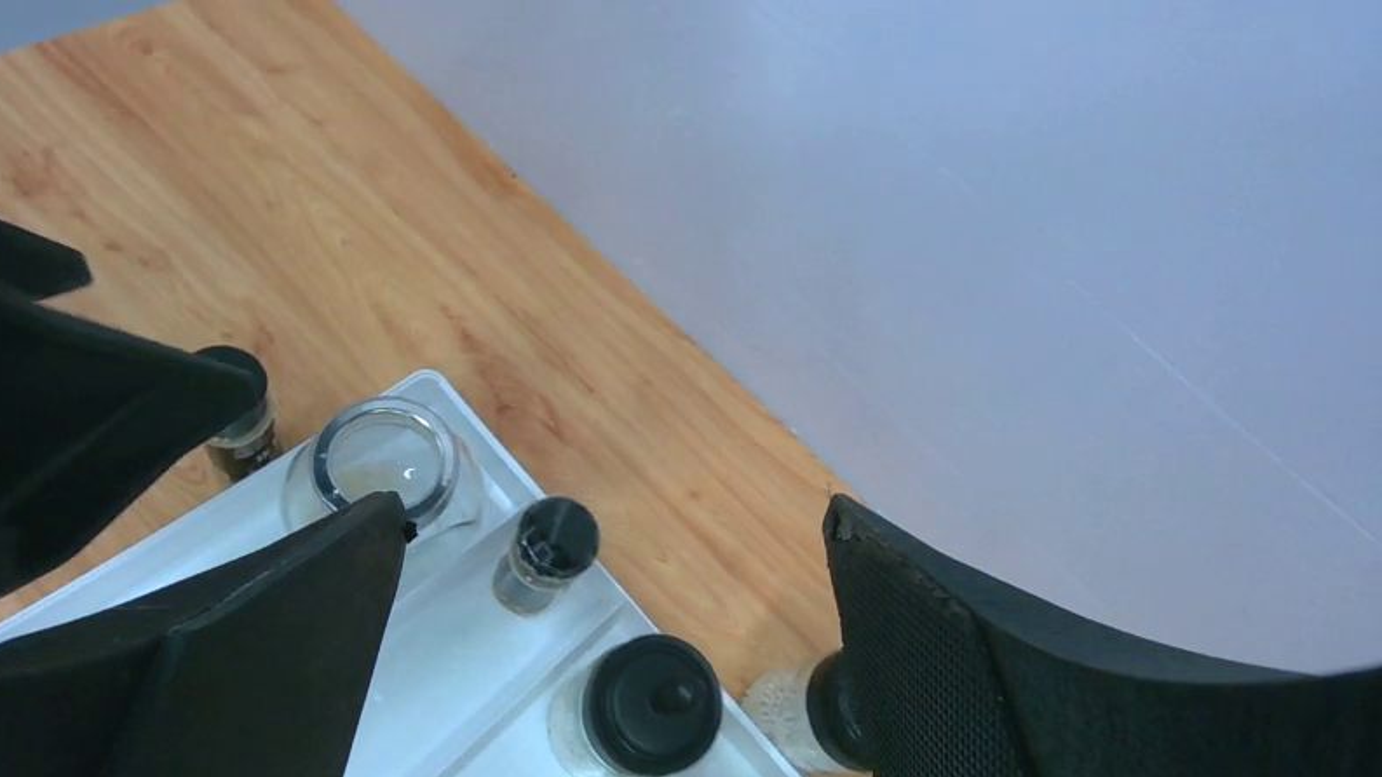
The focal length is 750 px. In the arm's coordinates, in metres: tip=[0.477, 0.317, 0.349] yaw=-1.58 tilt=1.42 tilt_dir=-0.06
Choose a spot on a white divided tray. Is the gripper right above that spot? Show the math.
White divided tray: pixel (450, 767)
Where the gripper would land: (449, 735)
Offset right in the picture ≈ 0.002 m
Offset up in the picture ≈ -0.016 m
Picture right, in the arm's axes = (cos(yaw), sin(yaw)) = (cos(-1.58), sin(-1.58)) = (-0.009, -1.000)
Picture up, in the arm's axes = (-sin(yaw), cos(yaw)) = (1.000, -0.009)
Move = offset right × picture right + offset up × picture up = 0.002 × (-0.009, -1.000) + (-0.016) × (1.000, -0.009) = (-0.016, -0.002) m
Goal = tip + move = (0.477, 0.317) + (-0.016, -0.002) = (0.461, 0.315) m
Length of the move = √((-0.016)² + (-0.002)²) = 0.016 m
Lined up (within 0.02 m)? 0.016 < 0.02, so yes
